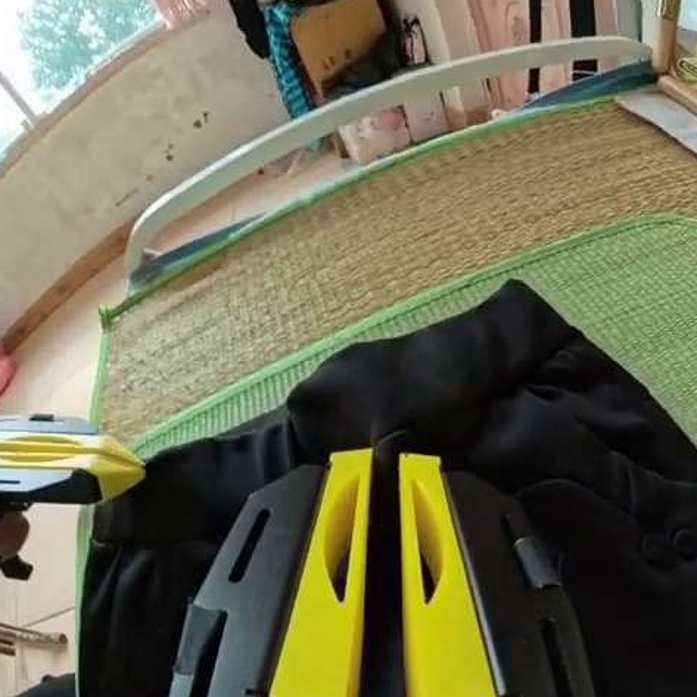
What distance is the spot at pixel (28,347) from the camera at? 239.2cm
How far is it from the spot at pixel (669,313) over to the spot at pixel (485,133)? 34.6cm
Ranking the spot at pixel (509,223) and the spot at pixel (134,187) by distance from the camera, which comes out farther? the spot at pixel (134,187)
Find which of the spot at pixel (485,133) and the spot at pixel (593,145) lies farther from the camera. the spot at pixel (485,133)
I need to know if the spot at pixel (669,313) is closer than 14cm to the camera. Reply YES or NO. NO
camera to the spot at pixel (694,246) distance pls 27.0cm
